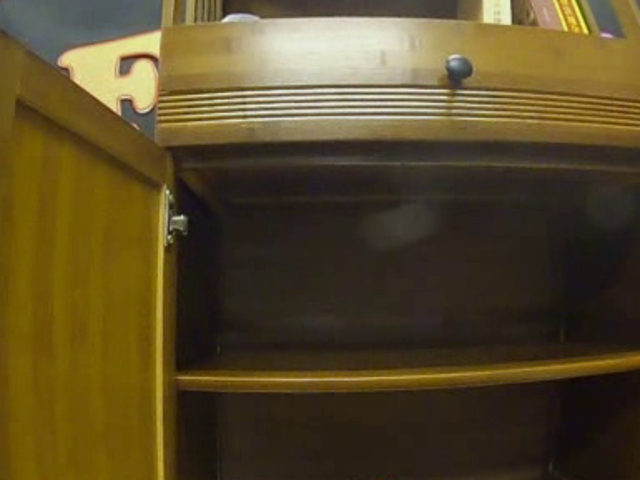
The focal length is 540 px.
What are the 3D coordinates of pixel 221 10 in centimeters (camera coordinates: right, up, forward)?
(-17.0, 50.0, 91.9)

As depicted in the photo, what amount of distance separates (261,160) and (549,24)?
51.1 cm

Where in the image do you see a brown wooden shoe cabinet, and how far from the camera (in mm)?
(426, 100), 500 mm

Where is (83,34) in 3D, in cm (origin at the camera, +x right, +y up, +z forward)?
(-52.8, 55.8, 106.8)

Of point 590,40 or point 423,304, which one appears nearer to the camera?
point 590,40

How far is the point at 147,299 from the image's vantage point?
0.444 meters

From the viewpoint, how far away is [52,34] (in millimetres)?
1063

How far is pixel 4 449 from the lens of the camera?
0.219m

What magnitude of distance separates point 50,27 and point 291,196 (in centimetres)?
84.3

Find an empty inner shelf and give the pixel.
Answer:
[426,371]

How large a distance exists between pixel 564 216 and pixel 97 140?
2.501 ft

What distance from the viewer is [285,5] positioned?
941mm

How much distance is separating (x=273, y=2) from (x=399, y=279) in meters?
0.637

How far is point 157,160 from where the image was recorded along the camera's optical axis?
46.5cm

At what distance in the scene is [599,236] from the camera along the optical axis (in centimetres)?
72.3

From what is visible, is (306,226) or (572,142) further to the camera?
(306,226)

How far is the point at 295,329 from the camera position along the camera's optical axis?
2.651 feet

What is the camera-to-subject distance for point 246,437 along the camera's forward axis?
789mm

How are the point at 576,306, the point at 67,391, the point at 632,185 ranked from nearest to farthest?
the point at 67,391 < the point at 632,185 < the point at 576,306
